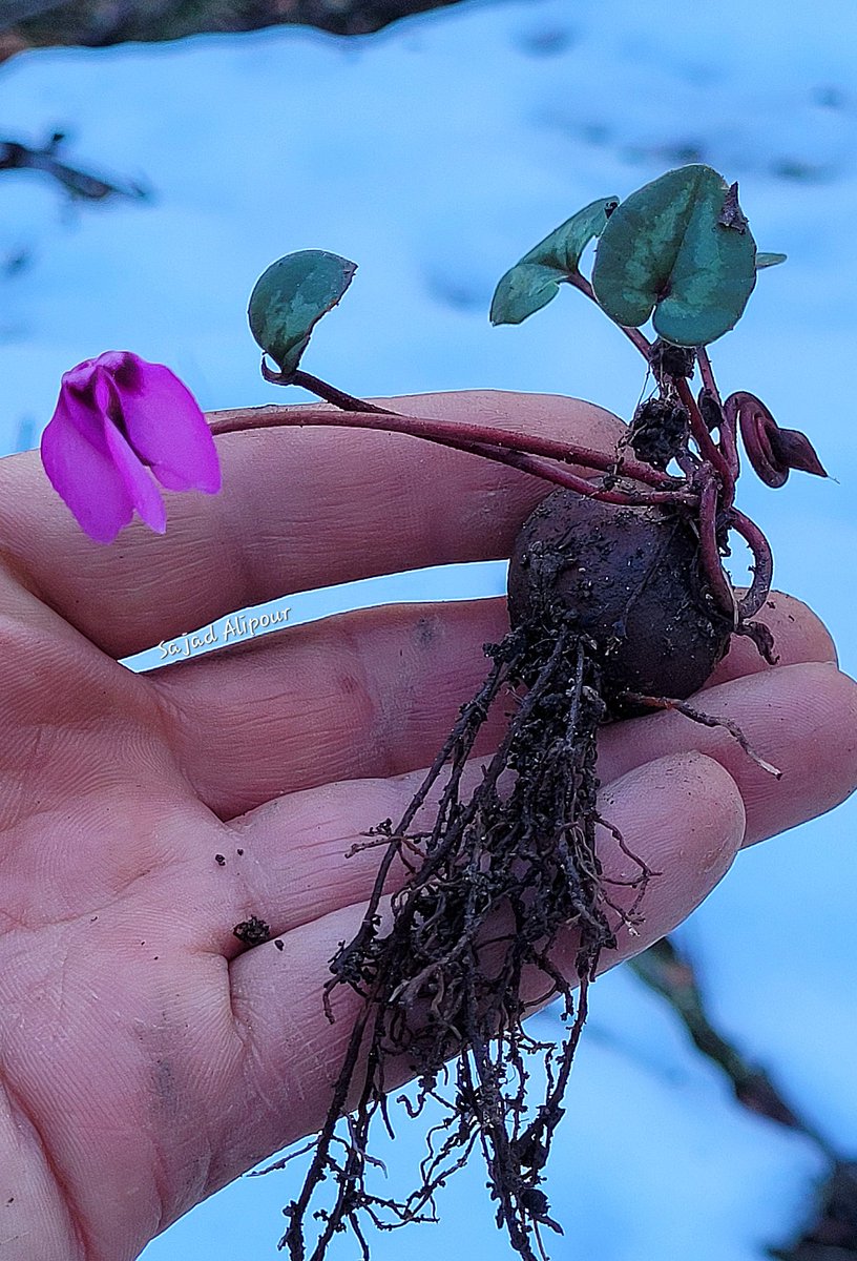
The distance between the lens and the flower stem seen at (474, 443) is 23.1 cm.
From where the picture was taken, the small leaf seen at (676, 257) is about 21.4 cm away.
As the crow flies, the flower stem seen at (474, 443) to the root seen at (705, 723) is 4.4 cm.
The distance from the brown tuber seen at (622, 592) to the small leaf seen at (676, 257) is 4.2 cm.
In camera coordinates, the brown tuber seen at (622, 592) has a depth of 23.1 cm.
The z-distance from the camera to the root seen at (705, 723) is 22.9 cm.
